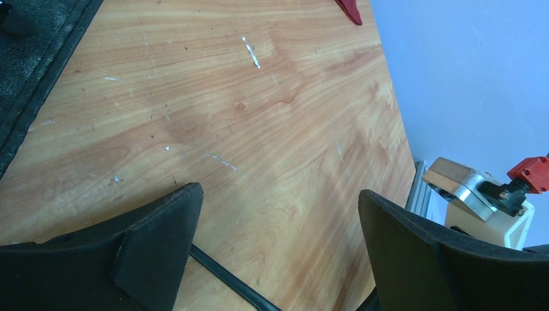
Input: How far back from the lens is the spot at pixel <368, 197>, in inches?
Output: 5.3 inches
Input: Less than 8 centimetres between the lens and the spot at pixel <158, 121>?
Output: no
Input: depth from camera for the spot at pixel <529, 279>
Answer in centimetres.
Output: 4.8 centimetres
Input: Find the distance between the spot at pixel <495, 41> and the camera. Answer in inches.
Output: 18.5 inches
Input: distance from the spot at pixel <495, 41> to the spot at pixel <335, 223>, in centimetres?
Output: 45.5 centimetres
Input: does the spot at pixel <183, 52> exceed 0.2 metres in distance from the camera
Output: no
